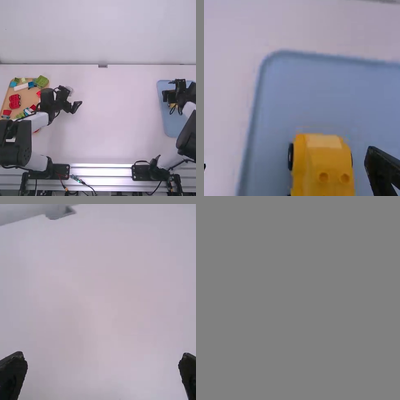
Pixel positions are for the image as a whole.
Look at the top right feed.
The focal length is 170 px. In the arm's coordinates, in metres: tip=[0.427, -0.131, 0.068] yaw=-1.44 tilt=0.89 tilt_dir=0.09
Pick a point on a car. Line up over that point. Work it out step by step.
Car: at (324, 166)
Going straight down, the gripper lands at: (279, 165)
Gap right in the image ≈ 0.035 m
Gap up in the image ≈ -0.004 m
Image right, in the arm's axes = (cos(yaw), sin(yaw)) = (cos(-1.44), sin(-1.44)) = (0.130, -0.991)
Image up, in the arm's axes = (-sin(yaw), cos(yaw)) = (0.991, 0.130)
Move = gap right × image right + gap up × image up = 0.035 × (0.130, -0.991) + (-0.004) × (0.991, 0.130) = (0.001, -0.035) m
Target = tip + move = (0.427, -0.131) + (0.001, -0.035) = (0.428, -0.166) m
Length of the move = √(0.001² + (-0.035)²) = 0.035 m
Lined up already (within 0.02 m)? 0.035 ≥ 0.02, so no
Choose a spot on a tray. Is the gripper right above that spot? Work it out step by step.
Tray: at (316, 89)
Going straight down, the gripper lands at: (279, 165)
Gap right in the image ≈ 0.050 m
Gap up in the image ≈ 0.094 m
Image right, in the arm's axes = (cos(yaw), sin(yaw)) = (cos(-1.44), sin(-1.44)) = (0.130, -0.991)
Image up, in the arm's axes = (-sin(yaw), cos(yaw)) = (0.991, 0.130)
Move = gap right × image right + gap up × image up = 0.050 × (0.130, -0.991) + 0.094 × (0.991, 0.130) = (0.100, -0.037) m
Target = tip + move = (0.427, -0.131) + (0.100, -0.037) = (0.527, -0.168) m
Length of the move = √(0.100² + (-0.037)²) = 0.107 m
Lined up (within 0.02 m)? 0.107 ≥ 0.02, so no
